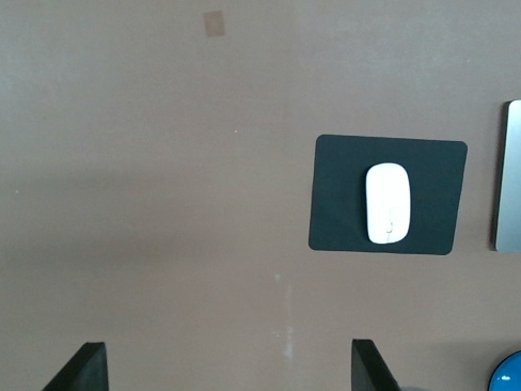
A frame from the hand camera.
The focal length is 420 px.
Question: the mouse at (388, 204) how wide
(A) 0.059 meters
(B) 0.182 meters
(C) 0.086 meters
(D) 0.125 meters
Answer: (A)

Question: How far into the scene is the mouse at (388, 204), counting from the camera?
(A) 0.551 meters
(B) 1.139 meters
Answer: (A)

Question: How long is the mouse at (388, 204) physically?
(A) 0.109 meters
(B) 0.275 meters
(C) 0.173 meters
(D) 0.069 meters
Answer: (A)

